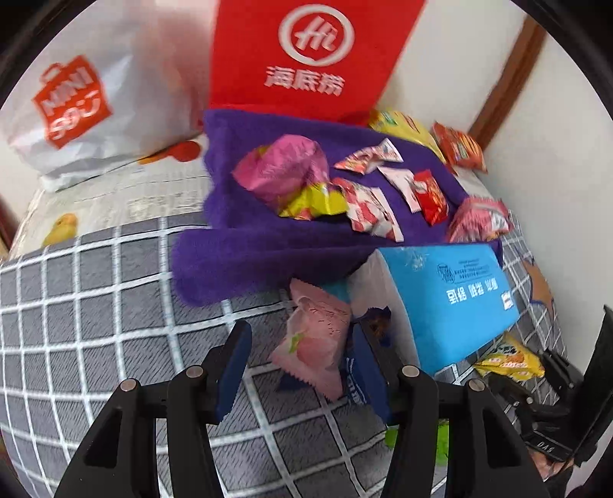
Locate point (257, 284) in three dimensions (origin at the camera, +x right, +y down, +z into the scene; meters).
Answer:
(-0.030, 0.012, 0.154)

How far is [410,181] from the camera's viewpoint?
0.828 feet

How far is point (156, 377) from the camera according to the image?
118mm

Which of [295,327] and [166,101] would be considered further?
[166,101]

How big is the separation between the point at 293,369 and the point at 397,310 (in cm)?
6.8

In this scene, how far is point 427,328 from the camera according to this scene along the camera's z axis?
119mm

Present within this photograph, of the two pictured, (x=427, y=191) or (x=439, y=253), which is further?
(x=427, y=191)

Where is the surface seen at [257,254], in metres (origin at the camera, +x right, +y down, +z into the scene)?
(-0.027, -0.007, 0.140)

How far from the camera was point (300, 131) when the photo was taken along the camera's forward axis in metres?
0.263

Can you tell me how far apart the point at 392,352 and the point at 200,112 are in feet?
1.094

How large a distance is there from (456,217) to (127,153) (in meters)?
0.406

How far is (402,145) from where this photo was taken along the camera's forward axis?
1.024 ft

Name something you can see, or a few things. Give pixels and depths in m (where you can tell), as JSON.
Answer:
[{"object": "pink snack packet", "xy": [314, 345], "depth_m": 0.126}, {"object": "grey checked bedspread", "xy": [96, 307]}]

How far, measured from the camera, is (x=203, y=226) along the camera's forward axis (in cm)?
18.0

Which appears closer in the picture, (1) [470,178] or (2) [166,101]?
(2) [166,101]

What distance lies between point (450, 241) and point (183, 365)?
287mm

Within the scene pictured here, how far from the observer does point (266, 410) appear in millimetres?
127

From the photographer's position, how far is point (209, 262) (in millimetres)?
133
